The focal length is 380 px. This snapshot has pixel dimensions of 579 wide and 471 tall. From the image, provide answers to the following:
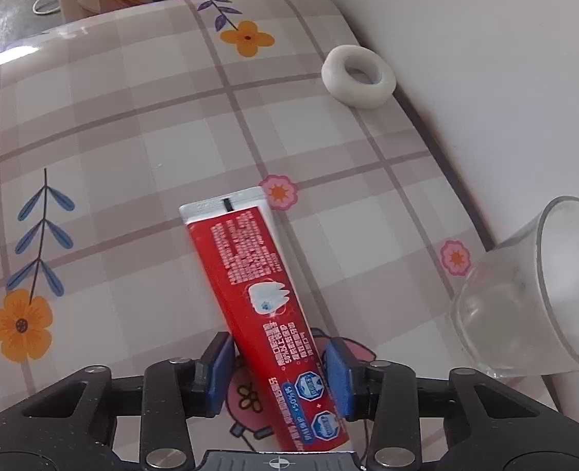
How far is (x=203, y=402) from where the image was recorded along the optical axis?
0.300ft

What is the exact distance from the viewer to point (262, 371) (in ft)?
0.436

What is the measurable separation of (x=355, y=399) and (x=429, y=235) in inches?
5.17

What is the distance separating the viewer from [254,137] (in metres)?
0.204

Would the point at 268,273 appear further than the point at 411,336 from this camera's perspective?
No

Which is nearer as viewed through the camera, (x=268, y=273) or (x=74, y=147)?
(x=268, y=273)

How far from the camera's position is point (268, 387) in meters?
0.131

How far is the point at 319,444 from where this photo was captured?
122 mm

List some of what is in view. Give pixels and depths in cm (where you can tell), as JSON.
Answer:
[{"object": "red toothpaste tube", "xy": [259, 297], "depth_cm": 14.3}, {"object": "white ring", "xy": [360, 76]}, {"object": "clear drinking glass", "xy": [548, 292]}, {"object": "checked flowered tablecloth", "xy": [100, 163], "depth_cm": 18.0}]

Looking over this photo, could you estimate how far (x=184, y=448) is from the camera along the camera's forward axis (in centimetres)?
6.1

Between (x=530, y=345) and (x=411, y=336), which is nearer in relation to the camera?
(x=530, y=345)

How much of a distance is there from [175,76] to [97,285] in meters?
0.128

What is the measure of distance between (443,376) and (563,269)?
3.14 inches

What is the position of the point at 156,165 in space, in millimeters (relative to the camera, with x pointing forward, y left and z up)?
(186, 67, 36)

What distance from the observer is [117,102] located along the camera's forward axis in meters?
0.194

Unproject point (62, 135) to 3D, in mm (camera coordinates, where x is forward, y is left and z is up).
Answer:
(181, 124, 56)

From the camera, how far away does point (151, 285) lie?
16.5 centimetres

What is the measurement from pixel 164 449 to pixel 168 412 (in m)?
0.012
